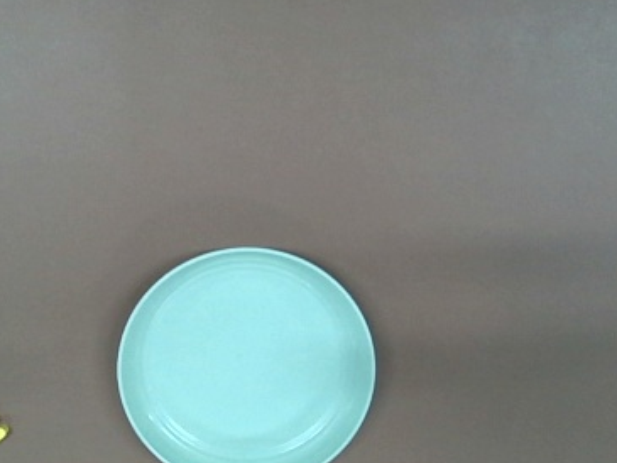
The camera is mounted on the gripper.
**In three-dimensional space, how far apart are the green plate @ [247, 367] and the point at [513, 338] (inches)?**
8.4 in.

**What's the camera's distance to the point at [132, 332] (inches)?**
19.2 in.

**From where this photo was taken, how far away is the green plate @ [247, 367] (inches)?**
20.3 in.

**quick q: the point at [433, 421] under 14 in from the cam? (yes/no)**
No.

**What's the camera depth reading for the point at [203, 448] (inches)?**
20.4 in.

